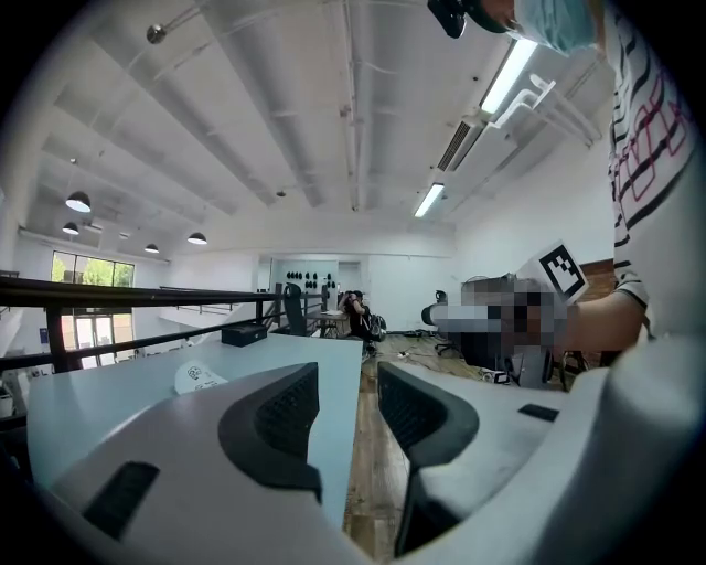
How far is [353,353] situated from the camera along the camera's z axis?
814 millimetres

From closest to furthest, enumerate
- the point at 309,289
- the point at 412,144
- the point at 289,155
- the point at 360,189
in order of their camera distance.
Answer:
1. the point at 412,144
2. the point at 289,155
3. the point at 360,189
4. the point at 309,289

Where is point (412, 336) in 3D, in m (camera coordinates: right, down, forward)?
(1.602, 1.437, 4.251)

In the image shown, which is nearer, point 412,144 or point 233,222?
point 412,144

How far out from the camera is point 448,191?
312.1cm

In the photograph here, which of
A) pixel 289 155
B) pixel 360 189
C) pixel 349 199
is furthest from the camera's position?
pixel 349 199

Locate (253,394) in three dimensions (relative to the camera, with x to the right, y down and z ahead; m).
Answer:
(-0.038, 0.043, 0.052)

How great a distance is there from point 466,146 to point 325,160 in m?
2.571

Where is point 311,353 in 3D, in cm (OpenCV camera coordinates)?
(-20.2, 35.1, 77.9)

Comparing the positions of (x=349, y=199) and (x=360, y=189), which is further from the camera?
(x=349, y=199)

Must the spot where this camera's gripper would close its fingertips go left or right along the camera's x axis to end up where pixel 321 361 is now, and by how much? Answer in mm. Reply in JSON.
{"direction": "left", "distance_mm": 144}

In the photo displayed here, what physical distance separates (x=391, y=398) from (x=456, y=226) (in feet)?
18.325

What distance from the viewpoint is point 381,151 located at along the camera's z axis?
8.500 ft

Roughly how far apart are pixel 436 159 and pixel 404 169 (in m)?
0.669

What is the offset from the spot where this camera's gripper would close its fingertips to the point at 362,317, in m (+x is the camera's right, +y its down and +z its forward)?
(0.157, 0.521, 2.625)

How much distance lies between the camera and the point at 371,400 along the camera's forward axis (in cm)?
156.1

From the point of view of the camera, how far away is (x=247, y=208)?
4636mm

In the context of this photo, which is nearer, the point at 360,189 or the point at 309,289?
the point at 360,189

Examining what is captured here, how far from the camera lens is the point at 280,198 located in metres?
4.284

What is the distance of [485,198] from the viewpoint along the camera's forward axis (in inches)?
116.22

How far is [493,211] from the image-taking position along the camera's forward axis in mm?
2848

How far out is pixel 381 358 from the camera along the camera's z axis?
273.6cm

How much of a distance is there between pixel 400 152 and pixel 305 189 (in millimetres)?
2408

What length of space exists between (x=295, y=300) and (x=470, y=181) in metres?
3.829

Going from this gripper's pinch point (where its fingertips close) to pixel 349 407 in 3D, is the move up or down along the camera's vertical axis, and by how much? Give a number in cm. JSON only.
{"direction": "down", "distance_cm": 27.0}

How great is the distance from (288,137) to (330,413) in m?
3.739

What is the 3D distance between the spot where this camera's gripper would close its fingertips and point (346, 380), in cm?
50.6
